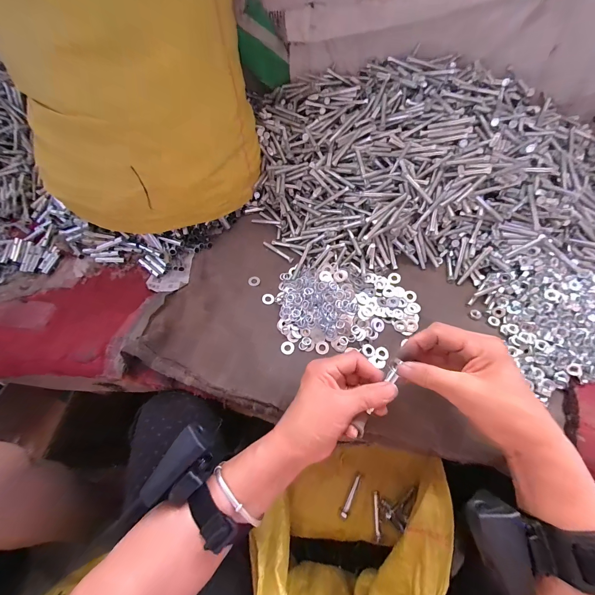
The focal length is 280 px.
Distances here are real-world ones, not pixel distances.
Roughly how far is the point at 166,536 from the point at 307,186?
446 mm

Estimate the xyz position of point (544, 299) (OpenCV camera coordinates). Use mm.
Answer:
(297, 2, 331)

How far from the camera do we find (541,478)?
211 millimetres

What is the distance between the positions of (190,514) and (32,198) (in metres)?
0.61

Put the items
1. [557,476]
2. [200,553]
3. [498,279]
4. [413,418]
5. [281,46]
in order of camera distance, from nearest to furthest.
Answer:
1. [557,476]
2. [200,553]
3. [413,418]
4. [498,279]
5. [281,46]

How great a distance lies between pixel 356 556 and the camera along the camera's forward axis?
19.98 inches

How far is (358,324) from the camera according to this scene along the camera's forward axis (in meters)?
0.36

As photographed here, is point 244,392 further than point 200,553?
Yes

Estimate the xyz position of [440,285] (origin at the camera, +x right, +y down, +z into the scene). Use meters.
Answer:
(0.198, -0.016, 0.383)

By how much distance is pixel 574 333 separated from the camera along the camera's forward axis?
1.041 ft

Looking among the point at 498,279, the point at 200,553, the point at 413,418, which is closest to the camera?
the point at 200,553

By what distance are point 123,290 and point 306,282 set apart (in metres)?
0.28

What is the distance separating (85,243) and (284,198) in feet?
1.06

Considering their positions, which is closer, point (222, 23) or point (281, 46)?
point (222, 23)

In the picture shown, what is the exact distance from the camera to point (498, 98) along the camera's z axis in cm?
38.9

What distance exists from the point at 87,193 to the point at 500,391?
0.59 m

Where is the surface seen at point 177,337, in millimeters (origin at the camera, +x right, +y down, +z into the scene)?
(-153, 50, 351)

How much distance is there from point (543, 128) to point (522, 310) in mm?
287

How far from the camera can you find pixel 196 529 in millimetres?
239

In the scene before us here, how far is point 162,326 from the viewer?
0.36 meters

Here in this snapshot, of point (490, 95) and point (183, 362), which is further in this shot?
point (490, 95)

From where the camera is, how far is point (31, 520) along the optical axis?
398 mm

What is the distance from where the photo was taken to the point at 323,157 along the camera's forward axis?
0.42 meters
